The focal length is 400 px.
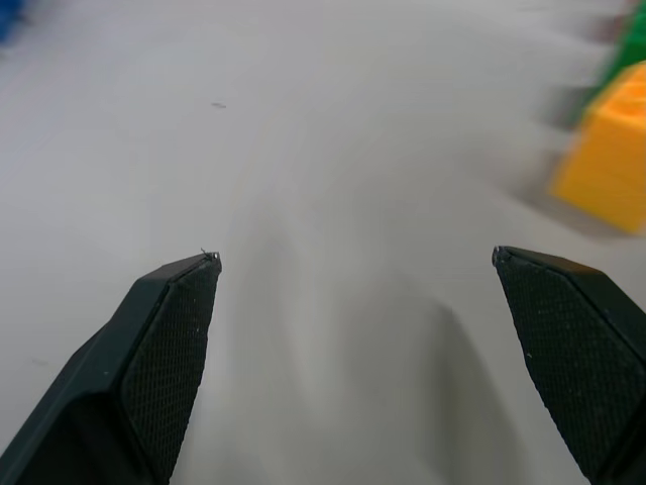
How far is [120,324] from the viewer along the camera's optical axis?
6.5 centimetres

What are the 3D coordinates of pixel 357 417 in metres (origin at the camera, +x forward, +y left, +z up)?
(0.103, -0.009, -0.045)

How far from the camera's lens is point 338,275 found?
0.127 m

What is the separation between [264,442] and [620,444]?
0.243ft

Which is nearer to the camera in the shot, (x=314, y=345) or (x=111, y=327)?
(x=111, y=327)

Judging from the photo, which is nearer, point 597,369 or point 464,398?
point 597,369

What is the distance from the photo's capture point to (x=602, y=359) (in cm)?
6.3

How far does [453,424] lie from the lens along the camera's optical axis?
9.9 centimetres

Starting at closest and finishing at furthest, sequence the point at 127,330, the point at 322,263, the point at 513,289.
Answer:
the point at 127,330, the point at 513,289, the point at 322,263

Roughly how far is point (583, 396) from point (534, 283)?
0.078 feet

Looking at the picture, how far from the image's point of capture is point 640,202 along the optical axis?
121 mm

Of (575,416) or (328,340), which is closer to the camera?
(575,416)

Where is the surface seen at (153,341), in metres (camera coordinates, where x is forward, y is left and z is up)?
(0.064, 0.027, -0.016)

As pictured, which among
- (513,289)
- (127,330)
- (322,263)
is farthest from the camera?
(322,263)

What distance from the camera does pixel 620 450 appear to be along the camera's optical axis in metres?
0.060

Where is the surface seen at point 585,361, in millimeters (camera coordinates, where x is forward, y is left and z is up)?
(67, -45, -20)

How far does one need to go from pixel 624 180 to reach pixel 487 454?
0.092 m

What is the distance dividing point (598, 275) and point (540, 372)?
0.076 feet

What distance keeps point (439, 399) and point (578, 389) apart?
40 mm

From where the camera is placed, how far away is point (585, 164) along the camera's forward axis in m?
0.125

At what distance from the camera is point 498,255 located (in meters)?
0.100

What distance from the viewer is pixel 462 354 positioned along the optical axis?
0.109 m

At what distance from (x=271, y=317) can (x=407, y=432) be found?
0.049 meters
